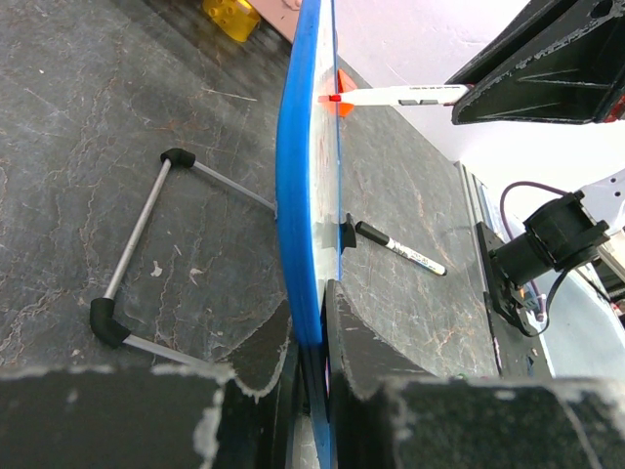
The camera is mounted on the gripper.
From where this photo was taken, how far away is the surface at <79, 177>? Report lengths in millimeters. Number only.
249
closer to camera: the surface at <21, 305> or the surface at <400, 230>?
surface at <21, 305>
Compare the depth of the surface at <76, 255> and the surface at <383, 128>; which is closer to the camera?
surface at <76, 255>
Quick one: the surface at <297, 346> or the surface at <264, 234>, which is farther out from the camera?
surface at <264, 234>
